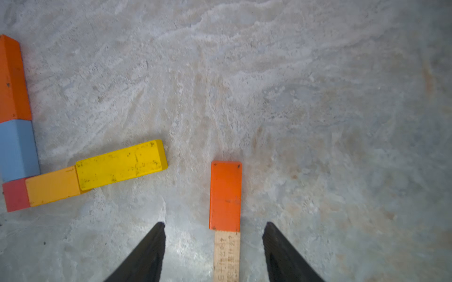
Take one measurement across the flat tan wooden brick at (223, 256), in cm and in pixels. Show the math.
True size: about 2.4 cm
Edge pixels: (213, 256), (239, 257)
Size in the image = sqrt((239 - 213)^2 + (257 - 256)^2) = 26 px
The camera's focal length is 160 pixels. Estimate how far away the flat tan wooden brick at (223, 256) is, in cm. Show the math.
Depth = focal length * true size / size in the image = 160 * 2.4 / 26 = 14.8 cm
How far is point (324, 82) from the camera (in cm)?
15.7
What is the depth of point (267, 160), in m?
0.16
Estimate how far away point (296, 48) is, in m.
0.16
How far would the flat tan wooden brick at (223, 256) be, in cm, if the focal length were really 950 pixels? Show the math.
Depth = focal length * true size / size in the image = 950 * 2.4 / 26 = 87.7 cm
